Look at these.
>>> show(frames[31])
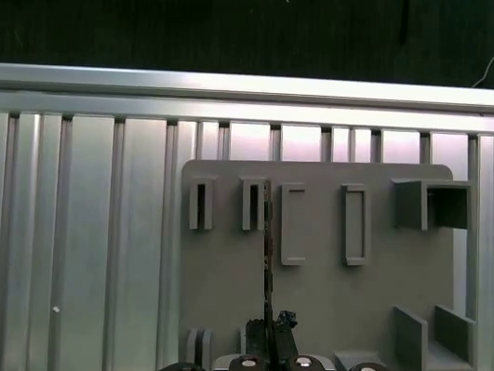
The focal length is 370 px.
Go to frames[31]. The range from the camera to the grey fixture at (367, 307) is 10.9 in.
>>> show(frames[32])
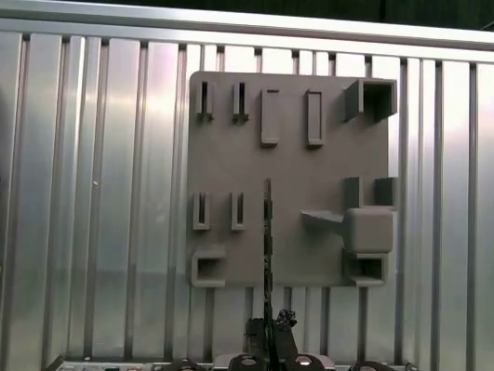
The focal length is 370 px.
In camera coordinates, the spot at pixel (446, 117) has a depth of 15.7 in.
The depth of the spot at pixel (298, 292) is 15.0 in.
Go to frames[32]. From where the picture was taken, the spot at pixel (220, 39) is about 15.0 in away.
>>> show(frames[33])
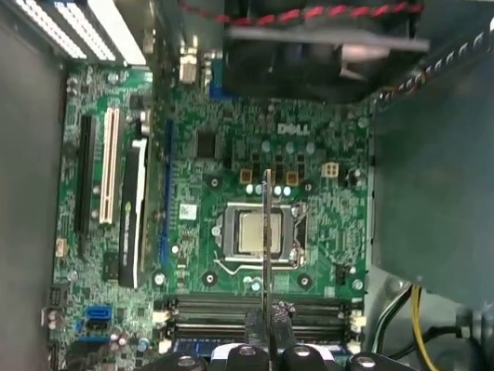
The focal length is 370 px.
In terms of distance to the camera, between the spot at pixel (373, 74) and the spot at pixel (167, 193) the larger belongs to the spot at pixel (167, 193).
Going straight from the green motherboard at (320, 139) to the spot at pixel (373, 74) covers 3.7 in.
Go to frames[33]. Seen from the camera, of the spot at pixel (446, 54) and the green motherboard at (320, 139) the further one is the green motherboard at (320, 139).
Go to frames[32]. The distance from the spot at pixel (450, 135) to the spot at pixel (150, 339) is 15.0 in.
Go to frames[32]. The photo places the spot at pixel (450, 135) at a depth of 15.6 in.
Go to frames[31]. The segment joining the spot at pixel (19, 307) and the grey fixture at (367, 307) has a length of 10.2 in.
